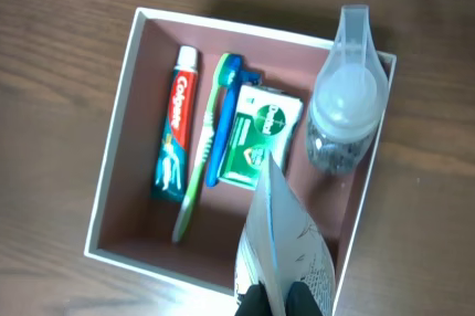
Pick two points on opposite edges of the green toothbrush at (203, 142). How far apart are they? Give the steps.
Physical size ≈ 18.2 cm
Edge pixels: (174, 242), (229, 55)
Apparent size = √((229 − 174)² + (242 − 55)²) = 195 px
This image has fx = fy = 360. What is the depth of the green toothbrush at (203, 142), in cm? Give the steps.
Depth = focal length × physical size / apparent size = 360 × 18.2 / 195 = 33.6 cm
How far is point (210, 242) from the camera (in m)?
0.347
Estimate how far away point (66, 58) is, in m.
0.367
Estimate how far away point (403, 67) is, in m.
0.323
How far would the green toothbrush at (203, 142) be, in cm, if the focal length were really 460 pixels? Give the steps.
Depth = focal length × physical size / apparent size = 460 × 18.2 / 195 = 42.9 cm
